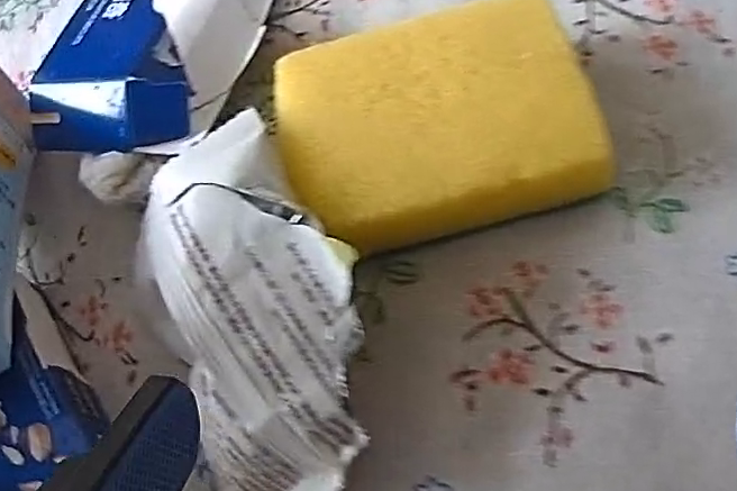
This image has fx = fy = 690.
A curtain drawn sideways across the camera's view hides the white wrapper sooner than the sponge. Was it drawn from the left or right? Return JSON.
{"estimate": "left"}
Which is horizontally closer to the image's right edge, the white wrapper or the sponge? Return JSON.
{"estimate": "the sponge"}
